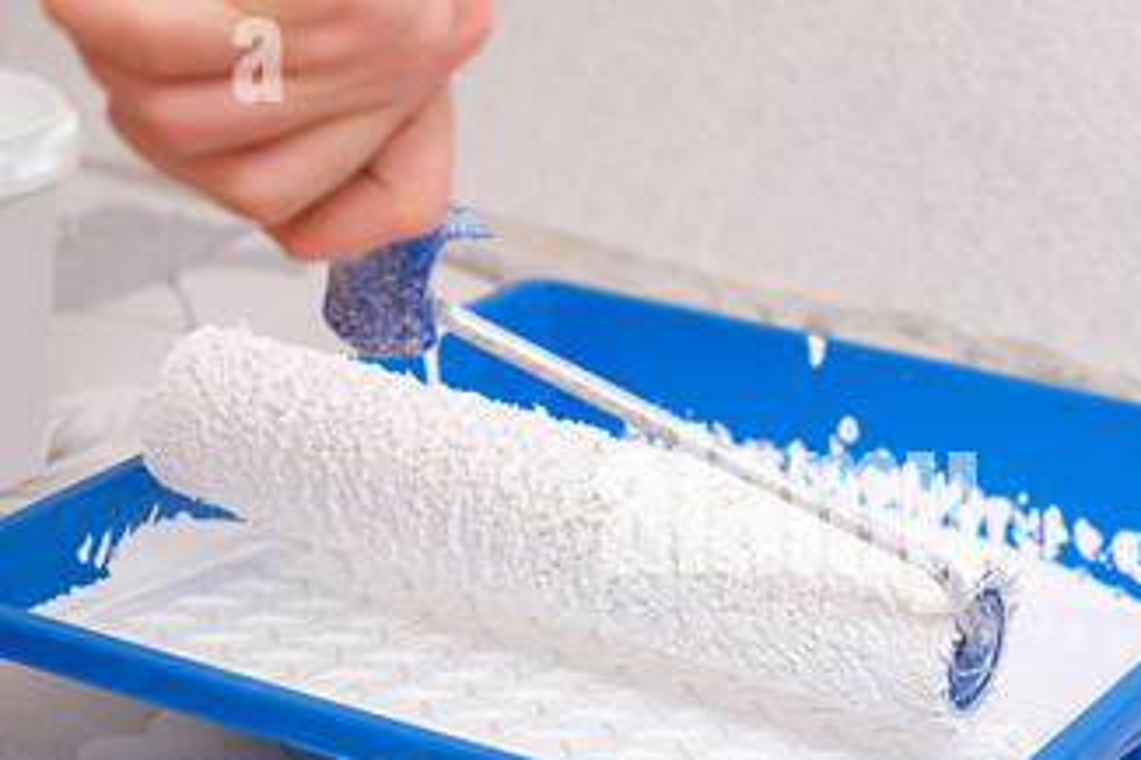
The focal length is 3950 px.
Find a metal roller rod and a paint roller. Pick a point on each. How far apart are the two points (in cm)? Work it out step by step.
Metal roller rod: pixel (701, 446), depth ≈ 98.5 cm
Paint roller: pixel (568, 509), depth ≈ 98.4 cm
Difference in the image plane ≈ 3.7 cm
Depth difference = 98.5 - 98.4 = 0.1 cm
Straight-line distance = sqrt(difference in the image plane^2 + depth difference^2) = sqrt(3.7^2 + 0.1^2) = 3.7 cm
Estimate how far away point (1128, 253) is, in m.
1.21
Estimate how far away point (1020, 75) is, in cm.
121.0
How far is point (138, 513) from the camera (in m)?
1.07
